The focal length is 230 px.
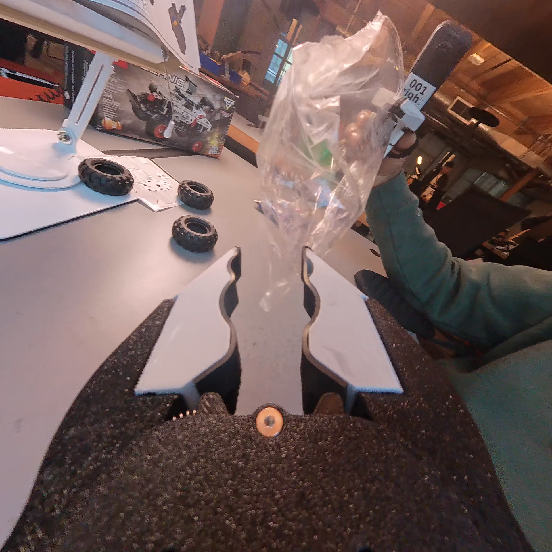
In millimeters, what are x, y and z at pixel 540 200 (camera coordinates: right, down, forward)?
(5525, -1576, 4835)

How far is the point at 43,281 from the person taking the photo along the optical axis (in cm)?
18.5

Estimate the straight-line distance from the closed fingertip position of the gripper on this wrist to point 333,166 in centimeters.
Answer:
7.5

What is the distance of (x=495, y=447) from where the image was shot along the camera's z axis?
0.24m

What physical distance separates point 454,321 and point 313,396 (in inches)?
13.37

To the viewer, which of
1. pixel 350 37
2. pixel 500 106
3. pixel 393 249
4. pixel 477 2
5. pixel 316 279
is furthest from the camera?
pixel 500 106

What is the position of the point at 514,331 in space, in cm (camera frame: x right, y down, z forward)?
(37.2, 8.6, 36.1)

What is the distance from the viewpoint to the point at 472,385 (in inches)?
12.00

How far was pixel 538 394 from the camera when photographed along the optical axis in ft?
0.86

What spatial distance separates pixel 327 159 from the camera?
161 millimetres

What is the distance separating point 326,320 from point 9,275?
9.45 inches

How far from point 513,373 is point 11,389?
0.48m

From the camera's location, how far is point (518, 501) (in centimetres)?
20.9

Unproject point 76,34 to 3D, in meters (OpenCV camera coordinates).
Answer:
(-0.162, -0.195, 0.187)

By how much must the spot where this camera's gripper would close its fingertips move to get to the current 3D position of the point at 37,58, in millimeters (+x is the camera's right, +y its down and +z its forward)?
(-1446, -1308, 1253)

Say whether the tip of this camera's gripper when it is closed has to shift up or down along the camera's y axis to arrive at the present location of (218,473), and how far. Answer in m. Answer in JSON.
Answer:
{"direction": "down", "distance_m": 0.052}

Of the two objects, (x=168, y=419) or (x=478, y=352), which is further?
(x=478, y=352)

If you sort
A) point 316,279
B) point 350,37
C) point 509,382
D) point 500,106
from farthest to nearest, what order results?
point 500,106, point 509,382, point 350,37, point 316,279

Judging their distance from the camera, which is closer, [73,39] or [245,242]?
[73,39]

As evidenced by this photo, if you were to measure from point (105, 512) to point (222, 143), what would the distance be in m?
0.65

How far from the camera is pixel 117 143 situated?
40.7 centimetres

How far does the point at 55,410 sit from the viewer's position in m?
0.14

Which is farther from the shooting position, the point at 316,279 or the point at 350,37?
the point at 350,37

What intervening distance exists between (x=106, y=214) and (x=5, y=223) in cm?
8.3

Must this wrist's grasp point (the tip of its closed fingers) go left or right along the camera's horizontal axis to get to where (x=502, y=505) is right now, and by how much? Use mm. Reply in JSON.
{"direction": "right", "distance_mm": 43}

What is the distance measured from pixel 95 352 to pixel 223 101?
21.74 inches

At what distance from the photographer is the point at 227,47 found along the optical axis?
11.423 feet
